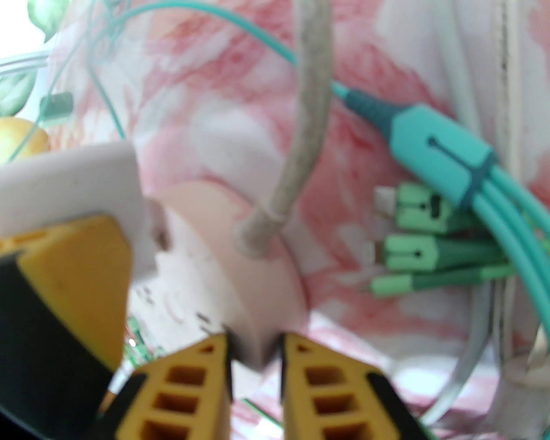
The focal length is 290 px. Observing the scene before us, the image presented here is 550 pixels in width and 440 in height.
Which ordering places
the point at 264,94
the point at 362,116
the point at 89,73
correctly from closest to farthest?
the point at 362,116 → the point at 264,94 → the point at 89,73

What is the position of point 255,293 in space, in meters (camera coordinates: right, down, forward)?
(-0.001, 0.026, 0.086)

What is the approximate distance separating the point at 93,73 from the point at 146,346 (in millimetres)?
271

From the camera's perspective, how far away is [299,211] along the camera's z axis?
0.094 m

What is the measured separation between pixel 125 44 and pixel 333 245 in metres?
0.167

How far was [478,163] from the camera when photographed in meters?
0.040

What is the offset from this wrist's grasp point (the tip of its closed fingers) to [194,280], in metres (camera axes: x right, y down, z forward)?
(-0.024, -0.024, 0.006)

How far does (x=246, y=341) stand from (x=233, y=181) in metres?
0.059

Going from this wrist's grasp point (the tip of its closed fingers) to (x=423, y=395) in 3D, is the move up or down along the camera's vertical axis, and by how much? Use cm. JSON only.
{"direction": "down", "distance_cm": 2.3}

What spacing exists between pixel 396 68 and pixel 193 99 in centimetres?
8.3

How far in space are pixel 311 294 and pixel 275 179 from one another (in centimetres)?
4.3

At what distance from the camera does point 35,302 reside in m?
0.037

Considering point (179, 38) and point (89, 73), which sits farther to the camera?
point (89, 73)

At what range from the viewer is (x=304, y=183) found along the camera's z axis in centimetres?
6.8

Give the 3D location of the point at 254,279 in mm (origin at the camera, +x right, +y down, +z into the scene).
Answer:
(-1, 22, 87)

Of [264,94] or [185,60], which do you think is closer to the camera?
[264,94]

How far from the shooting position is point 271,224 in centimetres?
7.8

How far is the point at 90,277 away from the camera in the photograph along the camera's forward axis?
0.054m

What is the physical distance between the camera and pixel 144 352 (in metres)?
0.258

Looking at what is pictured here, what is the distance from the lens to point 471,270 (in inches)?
1.94

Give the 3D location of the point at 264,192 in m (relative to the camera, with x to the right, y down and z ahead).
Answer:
(0.002, -0.006, 0.101)

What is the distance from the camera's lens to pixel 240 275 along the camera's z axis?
8.6 centimetres

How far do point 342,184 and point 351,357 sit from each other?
0.164 feet

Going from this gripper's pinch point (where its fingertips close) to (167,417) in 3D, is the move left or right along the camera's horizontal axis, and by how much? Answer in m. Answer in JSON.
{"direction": "left", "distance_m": 0.021}

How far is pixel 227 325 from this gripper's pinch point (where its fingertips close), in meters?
0.016

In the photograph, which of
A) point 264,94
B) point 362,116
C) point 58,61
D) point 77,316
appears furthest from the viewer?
point 58,61

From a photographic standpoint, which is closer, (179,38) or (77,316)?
(77,316)
